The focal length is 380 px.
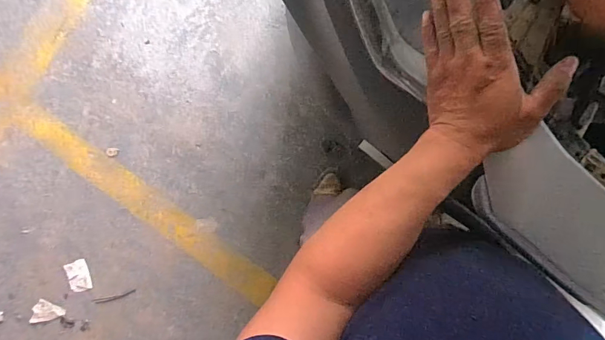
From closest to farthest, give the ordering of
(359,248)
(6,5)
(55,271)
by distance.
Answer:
(359,248) → (6,5) → (55,271)

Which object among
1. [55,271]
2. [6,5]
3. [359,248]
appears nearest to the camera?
[359,248]

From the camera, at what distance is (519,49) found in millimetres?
374

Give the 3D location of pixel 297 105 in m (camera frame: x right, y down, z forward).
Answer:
(-0.015, -0.223, 1.320)

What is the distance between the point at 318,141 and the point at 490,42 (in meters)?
0.980

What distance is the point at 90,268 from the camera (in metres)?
1.406

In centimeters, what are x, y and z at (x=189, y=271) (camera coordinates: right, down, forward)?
(-40.4, 36.3, 137.8)

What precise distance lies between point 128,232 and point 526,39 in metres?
1.386

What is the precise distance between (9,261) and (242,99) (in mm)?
1033

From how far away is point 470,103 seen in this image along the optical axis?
363mm

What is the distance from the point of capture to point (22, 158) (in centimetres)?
135.8

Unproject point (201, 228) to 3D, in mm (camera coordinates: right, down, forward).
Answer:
(-357, 208, 1362)

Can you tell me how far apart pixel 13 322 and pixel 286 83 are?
1.290m

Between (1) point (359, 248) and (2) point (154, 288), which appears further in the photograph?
(2) point (154, 288)

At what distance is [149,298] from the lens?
4.593 ft

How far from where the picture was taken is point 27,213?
54.78 inches

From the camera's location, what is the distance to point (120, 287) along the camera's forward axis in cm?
142.1

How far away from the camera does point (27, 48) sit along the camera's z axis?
1.282 metres

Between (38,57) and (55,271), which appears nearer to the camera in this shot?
(38,57)

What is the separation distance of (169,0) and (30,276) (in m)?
1.109

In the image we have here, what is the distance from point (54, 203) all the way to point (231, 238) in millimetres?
645

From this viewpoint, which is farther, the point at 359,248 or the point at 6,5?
the point at 6,5

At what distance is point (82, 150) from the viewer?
133.0 cm
